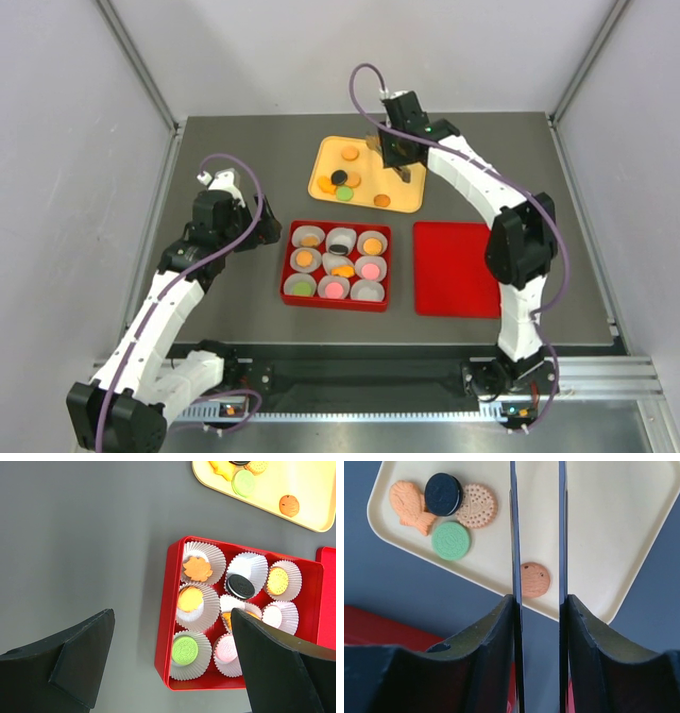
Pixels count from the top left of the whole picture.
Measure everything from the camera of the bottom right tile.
- What left-right shift would put the TCP in line with the tray at (618,505)? Reply in plain English.
- Probably 8.3 cm right.
- How much does the wrist need to advance for the fingertips to be even with the tray at (618,505)? Reply in plain English.
- About 14.9 cm, forward only.
